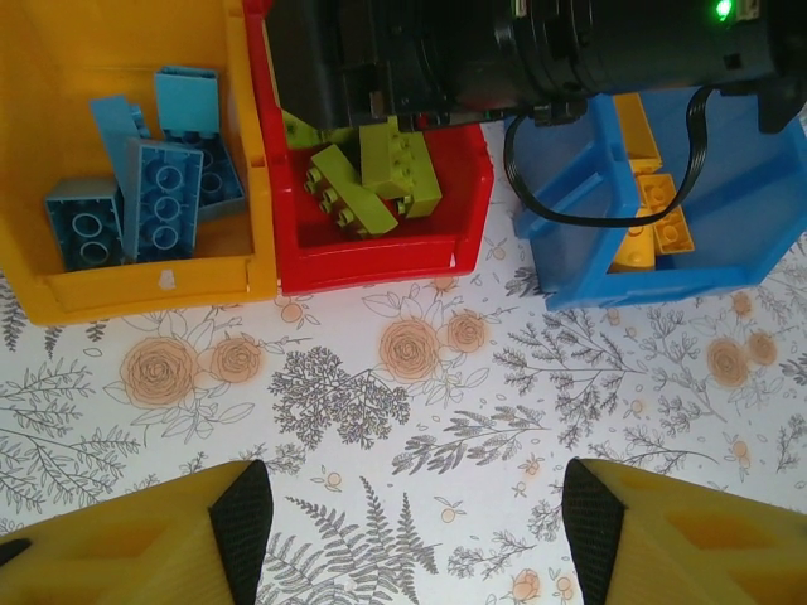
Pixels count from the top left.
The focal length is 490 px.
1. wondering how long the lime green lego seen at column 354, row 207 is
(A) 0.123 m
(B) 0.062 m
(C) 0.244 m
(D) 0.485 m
B
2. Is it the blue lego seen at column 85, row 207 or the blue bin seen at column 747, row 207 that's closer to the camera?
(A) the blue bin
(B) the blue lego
B
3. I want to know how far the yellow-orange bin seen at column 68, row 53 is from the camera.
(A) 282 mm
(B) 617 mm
A
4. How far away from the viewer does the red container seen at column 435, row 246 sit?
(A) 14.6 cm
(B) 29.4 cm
B
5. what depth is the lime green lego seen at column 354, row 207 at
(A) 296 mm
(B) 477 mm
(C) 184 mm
A
